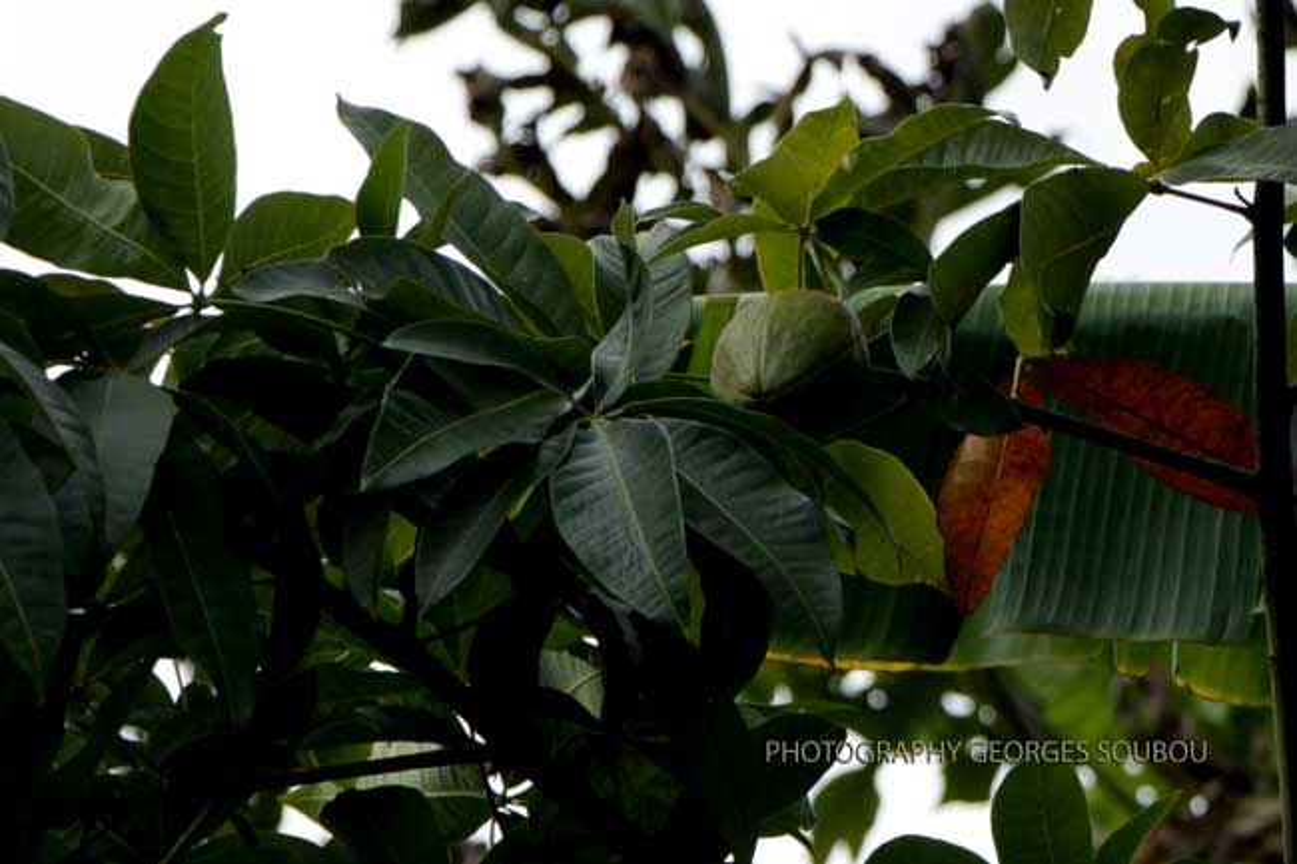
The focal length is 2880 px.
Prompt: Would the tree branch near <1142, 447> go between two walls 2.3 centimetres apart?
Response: yes

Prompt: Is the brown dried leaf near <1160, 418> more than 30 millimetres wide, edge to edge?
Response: yes

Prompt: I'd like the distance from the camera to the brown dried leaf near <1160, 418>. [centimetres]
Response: 214.4 centimetres

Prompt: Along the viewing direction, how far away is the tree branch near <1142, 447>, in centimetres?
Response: 194.3 centimetres

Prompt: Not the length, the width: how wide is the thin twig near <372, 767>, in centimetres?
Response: 1.1 centimetres

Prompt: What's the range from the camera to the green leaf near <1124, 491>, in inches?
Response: 105.9 inches

